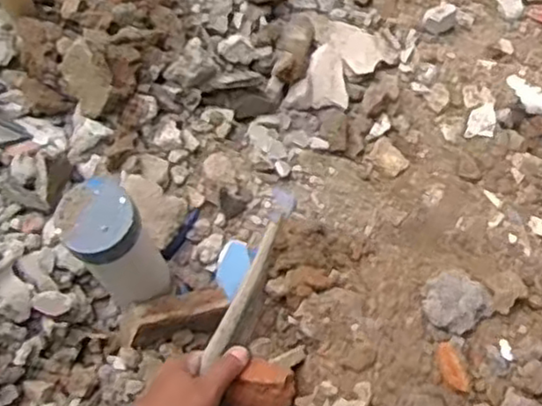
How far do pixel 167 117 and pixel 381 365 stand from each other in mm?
958

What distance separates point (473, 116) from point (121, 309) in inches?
38.41

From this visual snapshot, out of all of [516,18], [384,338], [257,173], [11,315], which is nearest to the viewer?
[384,338]

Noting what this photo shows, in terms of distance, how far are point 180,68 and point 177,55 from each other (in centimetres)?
2.9

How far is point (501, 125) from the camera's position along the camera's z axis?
171.7 cm

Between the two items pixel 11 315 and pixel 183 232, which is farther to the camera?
pixel 183 232

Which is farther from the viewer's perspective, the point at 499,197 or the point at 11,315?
the point at 499,197

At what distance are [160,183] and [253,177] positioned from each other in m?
0.220

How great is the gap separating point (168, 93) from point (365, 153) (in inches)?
19.37

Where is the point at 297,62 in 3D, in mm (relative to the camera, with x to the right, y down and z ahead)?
(63, -328, 1602)

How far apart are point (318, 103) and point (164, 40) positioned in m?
0.401

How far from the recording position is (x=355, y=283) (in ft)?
2.250

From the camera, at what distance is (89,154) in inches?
54.52

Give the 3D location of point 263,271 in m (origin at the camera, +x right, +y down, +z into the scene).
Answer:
(-0.007, 0.069, 0.685)

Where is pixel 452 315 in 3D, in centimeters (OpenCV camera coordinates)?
(15.9, 9.9, 60.2)

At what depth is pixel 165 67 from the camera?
4.762 ft

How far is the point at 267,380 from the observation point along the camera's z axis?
62.4 centimetres

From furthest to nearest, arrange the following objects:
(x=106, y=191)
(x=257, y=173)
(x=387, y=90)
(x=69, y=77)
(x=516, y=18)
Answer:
(x=516, y=18)
(x=387, y=90)
(x=257, y=173)
(x=69, y=77)
(x=106, y=191)

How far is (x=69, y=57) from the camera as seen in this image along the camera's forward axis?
1.346m

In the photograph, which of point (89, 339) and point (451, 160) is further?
point (451, 160)

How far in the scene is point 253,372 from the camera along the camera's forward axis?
2.072ft

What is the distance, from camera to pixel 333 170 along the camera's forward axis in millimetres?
1597

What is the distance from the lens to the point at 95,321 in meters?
1.278
